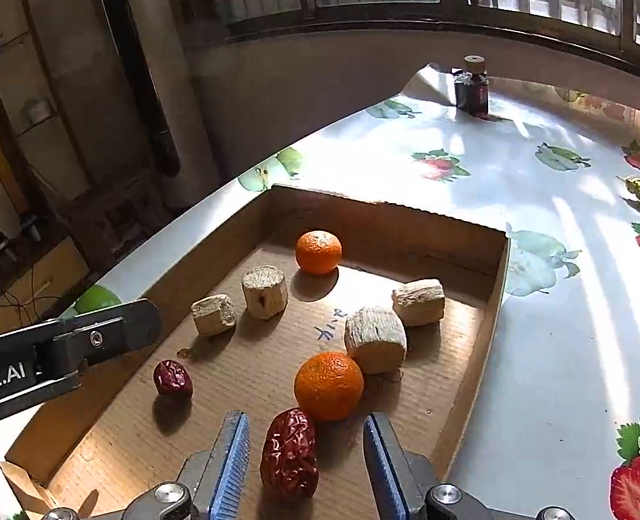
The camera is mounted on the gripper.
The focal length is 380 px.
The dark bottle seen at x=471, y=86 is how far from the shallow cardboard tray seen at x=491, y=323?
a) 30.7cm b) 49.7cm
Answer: b
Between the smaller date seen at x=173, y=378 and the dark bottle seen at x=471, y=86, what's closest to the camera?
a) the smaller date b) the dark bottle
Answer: a
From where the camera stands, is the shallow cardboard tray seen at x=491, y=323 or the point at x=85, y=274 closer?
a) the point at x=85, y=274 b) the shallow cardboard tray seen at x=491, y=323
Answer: b
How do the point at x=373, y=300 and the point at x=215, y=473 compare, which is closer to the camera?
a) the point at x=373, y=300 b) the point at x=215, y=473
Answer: b
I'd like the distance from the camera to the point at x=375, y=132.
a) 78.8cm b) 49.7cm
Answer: b
